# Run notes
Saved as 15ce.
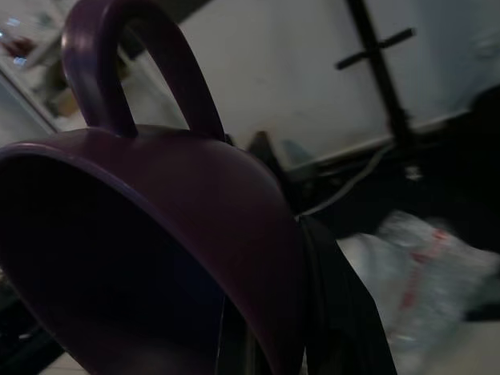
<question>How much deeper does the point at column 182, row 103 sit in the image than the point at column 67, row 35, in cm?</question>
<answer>2.9cm</answer>
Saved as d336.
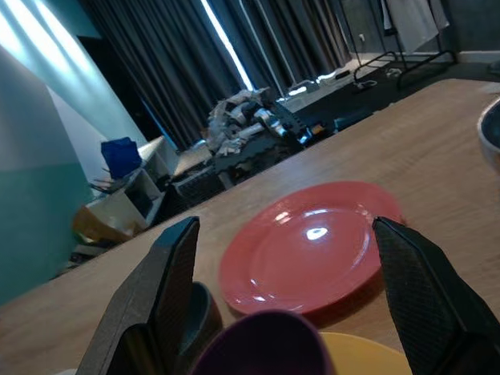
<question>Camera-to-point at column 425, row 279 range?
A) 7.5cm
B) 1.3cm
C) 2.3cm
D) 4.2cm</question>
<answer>A</answer>
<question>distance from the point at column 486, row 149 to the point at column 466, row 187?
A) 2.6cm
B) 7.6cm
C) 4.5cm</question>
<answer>C</answer>
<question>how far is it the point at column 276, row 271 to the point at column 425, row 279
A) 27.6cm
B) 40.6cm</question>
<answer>A</answer>
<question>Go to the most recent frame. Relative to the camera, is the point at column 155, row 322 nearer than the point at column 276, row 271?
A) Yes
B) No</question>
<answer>A</answer>
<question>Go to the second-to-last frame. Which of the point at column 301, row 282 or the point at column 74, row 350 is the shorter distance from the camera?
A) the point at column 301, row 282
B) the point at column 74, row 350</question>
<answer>A</answer>
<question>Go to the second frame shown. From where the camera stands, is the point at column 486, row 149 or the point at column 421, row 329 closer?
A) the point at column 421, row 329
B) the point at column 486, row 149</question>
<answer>A</answer>
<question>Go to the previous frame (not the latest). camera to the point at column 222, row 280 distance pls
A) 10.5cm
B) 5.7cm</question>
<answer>B</answer>
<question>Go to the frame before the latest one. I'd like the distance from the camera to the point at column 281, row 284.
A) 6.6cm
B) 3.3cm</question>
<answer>A</answer>
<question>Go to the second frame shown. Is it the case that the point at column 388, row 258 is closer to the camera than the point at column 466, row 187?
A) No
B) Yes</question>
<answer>B</answer>
